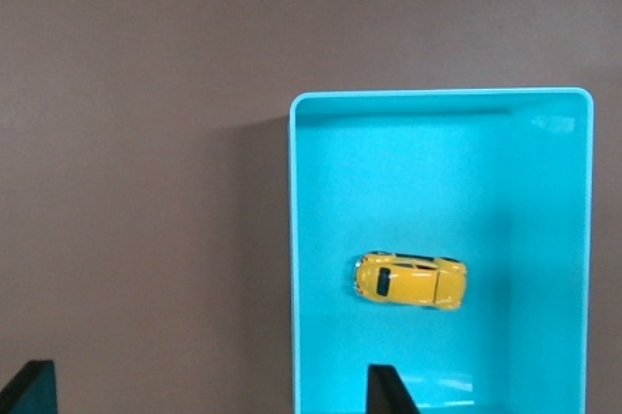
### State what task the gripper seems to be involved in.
It seems to be picking up a toy car from a bin or placing it there.

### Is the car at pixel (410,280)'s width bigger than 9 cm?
no

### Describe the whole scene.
A bright blue rectangular bin sits on a plain brown surface, with a yellow toy car lying inside it. Two dark gripper fingers show at the bottom edge of the view, and the left part of the surface is empty.

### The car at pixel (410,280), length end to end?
10.3 cm

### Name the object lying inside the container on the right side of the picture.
It is a yellow toy car.

